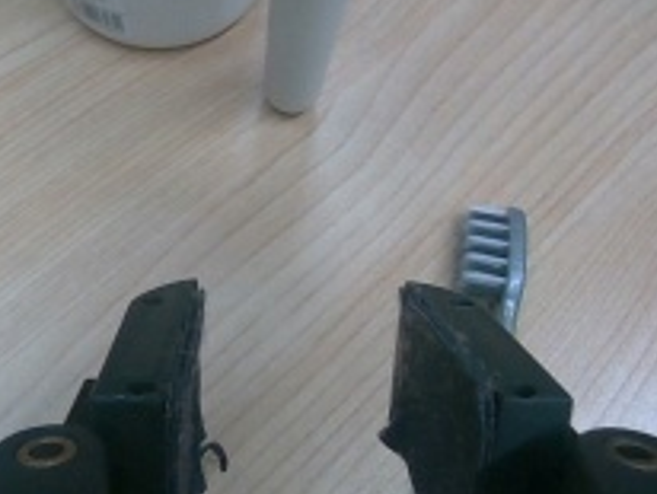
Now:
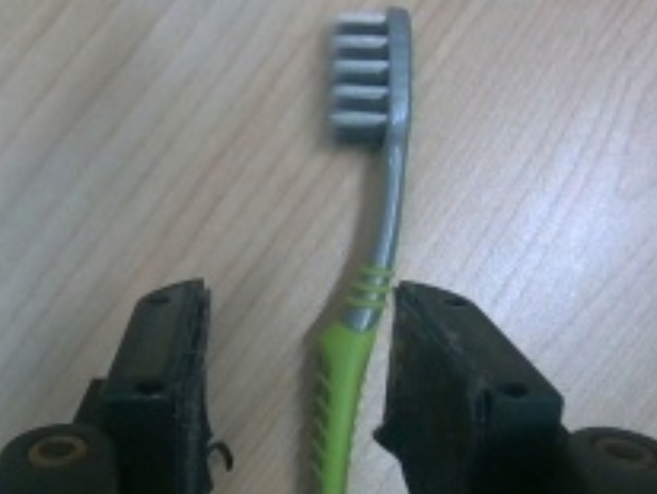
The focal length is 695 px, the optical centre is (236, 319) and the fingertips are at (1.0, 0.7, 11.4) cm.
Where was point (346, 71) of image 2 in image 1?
[476, 243]
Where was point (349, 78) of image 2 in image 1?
[478, 248]
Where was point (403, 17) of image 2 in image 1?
[520, 214]
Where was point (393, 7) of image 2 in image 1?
[512, 207]
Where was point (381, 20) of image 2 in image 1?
[503, 214]
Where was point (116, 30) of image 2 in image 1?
[301, 192]
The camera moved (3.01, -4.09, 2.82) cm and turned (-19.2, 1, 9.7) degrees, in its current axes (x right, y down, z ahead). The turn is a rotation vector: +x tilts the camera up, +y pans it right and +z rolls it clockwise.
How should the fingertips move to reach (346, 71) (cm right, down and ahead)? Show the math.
Match in image 1: (476, 243)
Lens distortion: small
Without the rotation = (476, 243) rotated by (19.2, -1, -9.7) degrees = (449, -54)
Disparity in y = -54 - 71 = -125 px
Pixels from centre = -54 - 319 = -373 px
Depth = (focal length * move down - pixels from centre * move ahead) / disparity = (695 * (-4.09) - (-373) * 2.82) / (-125) = (-2842.55 - (-1051.86)) / (-125) = -1790.69 / (-125) = 14.3 cm
Right of the camera = (x - centre x) * depth / focal length = (346 - 236) * 14.3 / 695 = 2.3 cm
Down from the camera = (y - centre y) * depth / focal length = (71 - 319) * 14.3 / 695 = -5.1 cm
Offset = (right, down, depth) - fingertips = (2.3, -5.1, 14.3) - (1.0, 0.7, 11.4) = (1.3, -5.8, 2.9) cm
Would closing now pinch that exact spot? no
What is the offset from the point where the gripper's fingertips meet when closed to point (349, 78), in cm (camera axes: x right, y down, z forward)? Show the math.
Match in image 1: (478, 248)
Lens distortion: small
Without the rotation = (478, 248) rotated by (19.2, -1, -9.7) degrees = (452, -48)
Disparity in y = -48 - 78 = -126 px
Pixels from centre = -48 - 319 = -367 px
Depth = (focal length * move down - pixels from centre * move ahead) / disparity = (695 * (-4.09) - (-367) * 2.82) / (-126) = (-2842.55 - (-1034.94)) / (-126) = -1807.61 / (-126) = 14.3 cm
Right of the camera = (x - centre x) * depth / focal length = (349 - 236) * 14.3 / 695 = 2.3 cm
Down from the camera = (y - centre y) * depth / focal length = (78 - 319) * 14.3 / 695 = -5.0 cm
Offset = (right, down, depth) - fingertips = (2.3, -5.0, 14.3) - (1.0, 0.7, 11.4) = (1.3, -5.7, 2.9) cm
Would closing now pinch that exact spot? no
